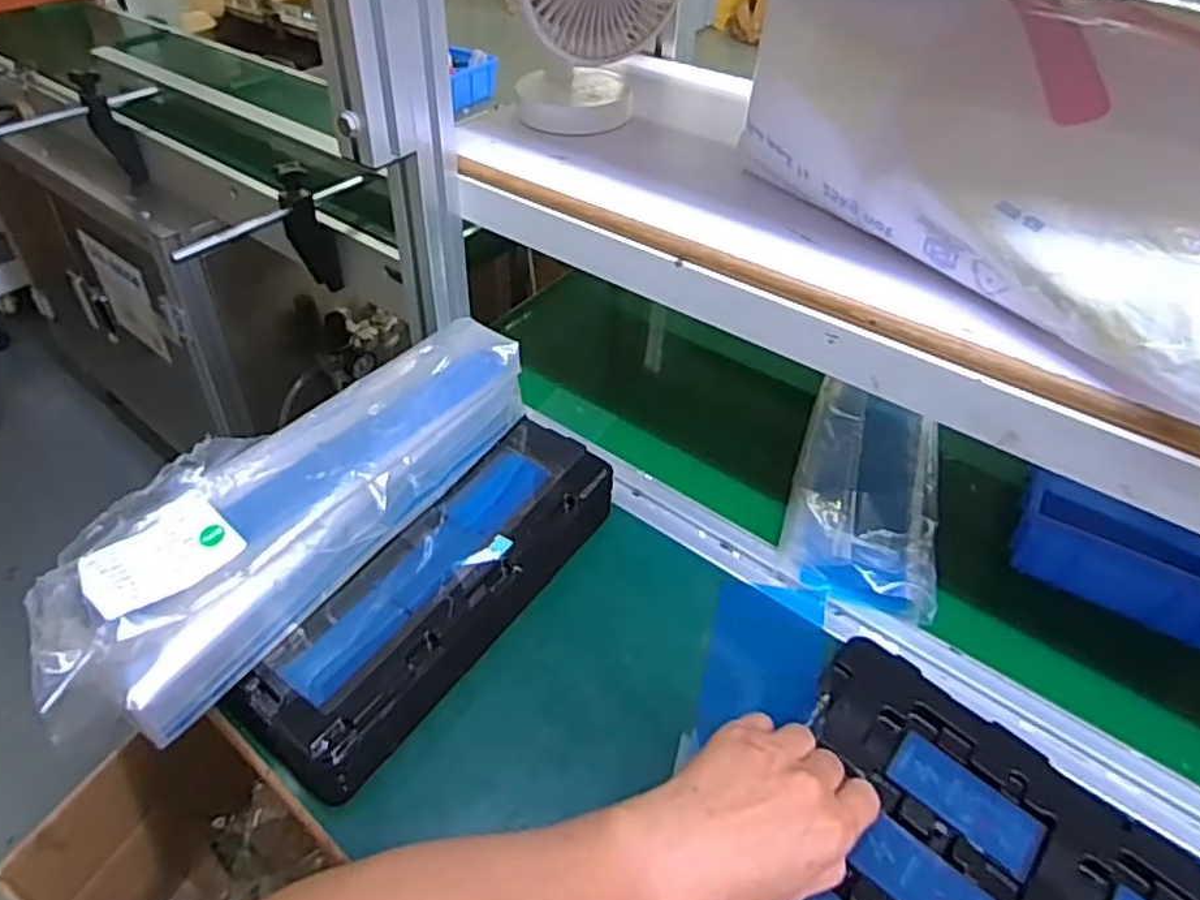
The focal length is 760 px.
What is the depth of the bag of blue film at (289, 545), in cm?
50.5
